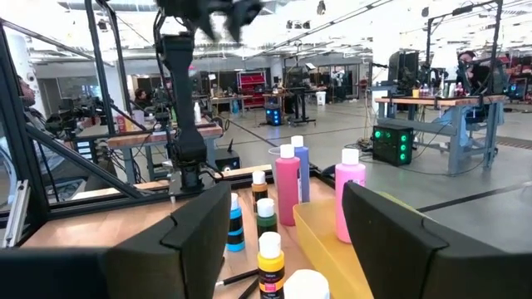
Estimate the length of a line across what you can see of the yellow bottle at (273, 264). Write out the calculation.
Actual span: about 3.1 cm
Opposite edges: (259, 266), (283, 264)
Span in pixels = sqrt((283 - 259)^2 + (266 - 264)^2) = 24 px
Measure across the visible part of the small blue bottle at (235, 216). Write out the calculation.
Actual span: about 10.1 cm
Opposite edges: (235, 193), (235, 251)
Span in pixels = 251 - 193 = 58 px
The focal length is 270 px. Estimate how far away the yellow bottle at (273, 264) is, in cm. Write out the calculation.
Depth = focal length * actual span / span in pixels = 270 * 3.1 / 24 = 34.9 cm
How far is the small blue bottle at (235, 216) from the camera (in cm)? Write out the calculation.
Depth = focal length * actual span / span in pixels = 270 * 10.1 / 58 = 47.0 cm
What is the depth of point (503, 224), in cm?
196.1
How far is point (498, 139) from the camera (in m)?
3.99
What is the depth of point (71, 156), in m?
0.64
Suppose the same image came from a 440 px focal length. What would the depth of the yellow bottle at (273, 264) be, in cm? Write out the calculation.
Depth = focal length * actual span / span in pixels = 440 * 3.1 / 24 = 56.8 cm
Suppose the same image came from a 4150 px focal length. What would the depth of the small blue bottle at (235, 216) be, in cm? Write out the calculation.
Depth = focal length * actual span / span in pixels = 4150 * 10.1 / 58 = 722.7 cm
